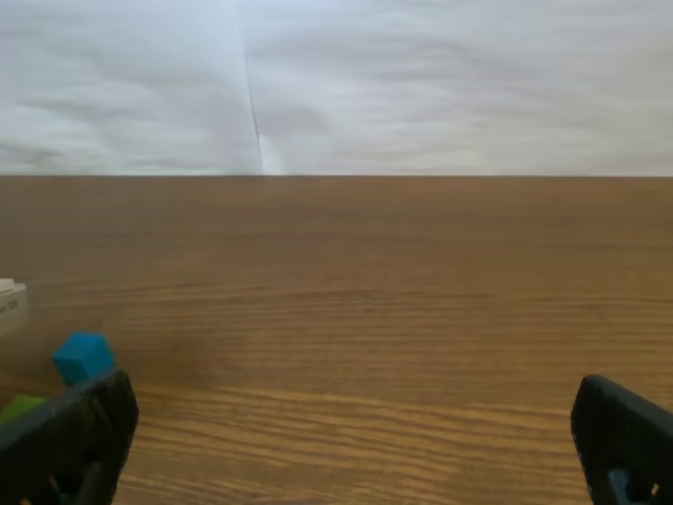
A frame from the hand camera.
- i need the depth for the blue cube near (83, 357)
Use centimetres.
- around 33.8 centimetres
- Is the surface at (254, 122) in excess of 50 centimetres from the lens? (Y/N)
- Y
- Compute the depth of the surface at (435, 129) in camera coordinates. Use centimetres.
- around 59.1 centimetres
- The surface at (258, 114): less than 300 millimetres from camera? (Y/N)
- N
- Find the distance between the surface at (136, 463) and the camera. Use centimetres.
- around 28.3 centimetres
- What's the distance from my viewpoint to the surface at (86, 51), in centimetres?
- around 61.4 centimetres
